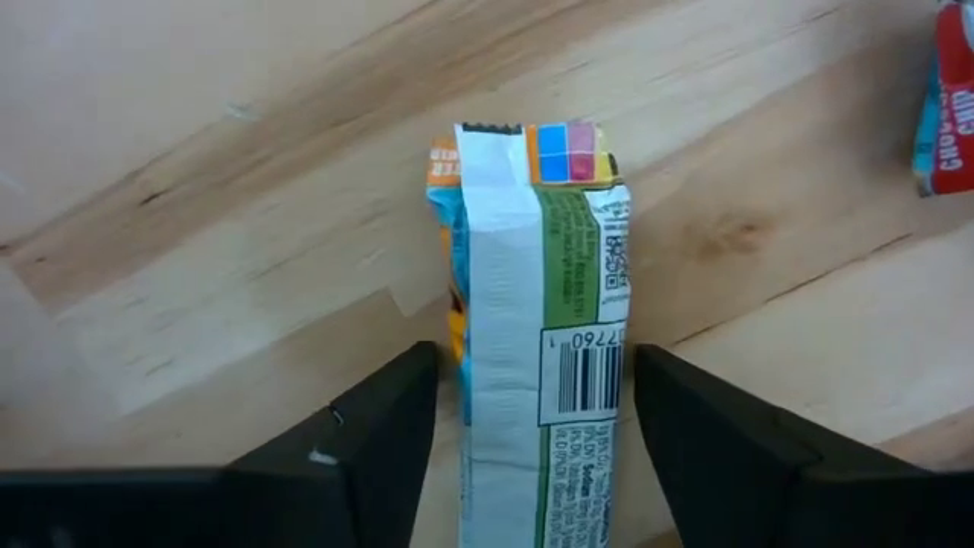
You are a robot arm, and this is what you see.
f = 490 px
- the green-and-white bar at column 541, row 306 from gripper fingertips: 26 mm
